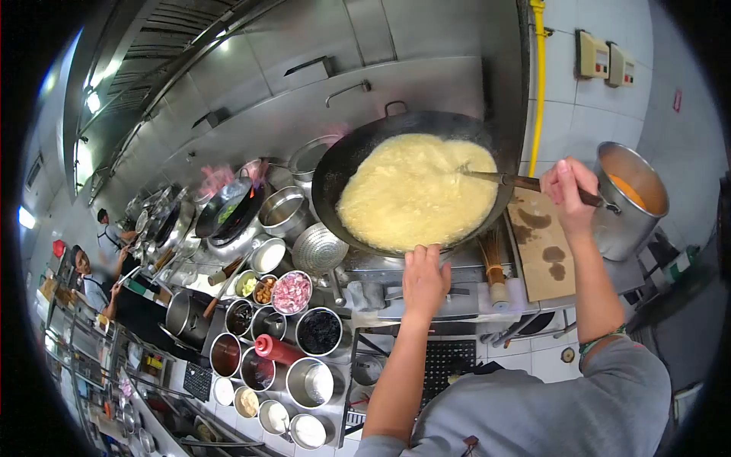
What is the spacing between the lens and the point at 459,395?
0.326 m

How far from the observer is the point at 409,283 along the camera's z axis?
0.442 metres

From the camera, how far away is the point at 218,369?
61.1 centimetres

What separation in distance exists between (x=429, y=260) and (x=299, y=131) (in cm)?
116.3

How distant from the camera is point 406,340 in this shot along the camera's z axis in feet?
1.236

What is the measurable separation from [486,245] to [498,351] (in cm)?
96.6

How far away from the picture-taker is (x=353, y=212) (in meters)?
0.754

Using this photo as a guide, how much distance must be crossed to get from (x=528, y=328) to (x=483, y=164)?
3.689 ft

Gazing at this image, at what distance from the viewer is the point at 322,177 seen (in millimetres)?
819

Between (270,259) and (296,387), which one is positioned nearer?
(296,387)

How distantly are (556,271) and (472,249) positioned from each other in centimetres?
31.9

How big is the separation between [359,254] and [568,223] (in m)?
0.778

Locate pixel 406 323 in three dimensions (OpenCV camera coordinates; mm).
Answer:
(47, 166, 397)

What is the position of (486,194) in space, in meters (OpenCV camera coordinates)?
(0.322, -0.112, 0.655)

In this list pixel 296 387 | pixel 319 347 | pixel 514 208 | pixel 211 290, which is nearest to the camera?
pixel 296 387

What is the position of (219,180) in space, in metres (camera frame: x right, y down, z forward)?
(-1.173, -0.367, 1.393)

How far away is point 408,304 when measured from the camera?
425mm

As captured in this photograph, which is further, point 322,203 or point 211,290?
point 211,290

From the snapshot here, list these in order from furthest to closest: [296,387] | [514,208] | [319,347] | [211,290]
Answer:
[211,290] → [514,208] → [319,347] → [296,387]

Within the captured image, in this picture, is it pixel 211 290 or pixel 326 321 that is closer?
pixel 326 321

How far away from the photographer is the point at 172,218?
1470 mm

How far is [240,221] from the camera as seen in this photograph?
110.4 cm

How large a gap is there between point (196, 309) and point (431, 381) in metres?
1.674
